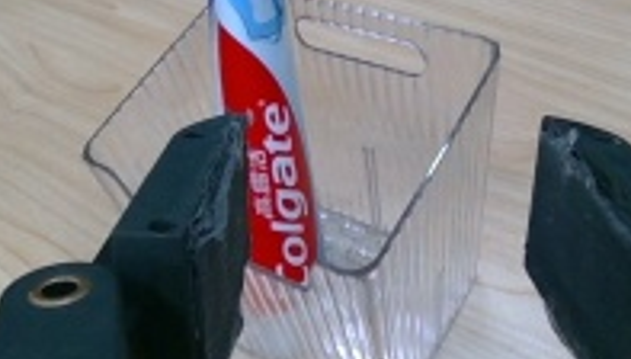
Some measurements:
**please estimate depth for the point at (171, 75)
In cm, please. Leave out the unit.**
24.6

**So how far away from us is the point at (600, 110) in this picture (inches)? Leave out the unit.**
13.5

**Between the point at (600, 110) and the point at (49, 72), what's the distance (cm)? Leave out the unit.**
32.9

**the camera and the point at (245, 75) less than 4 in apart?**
no

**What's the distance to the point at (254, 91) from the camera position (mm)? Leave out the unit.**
223

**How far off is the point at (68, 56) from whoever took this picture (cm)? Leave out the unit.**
45.3

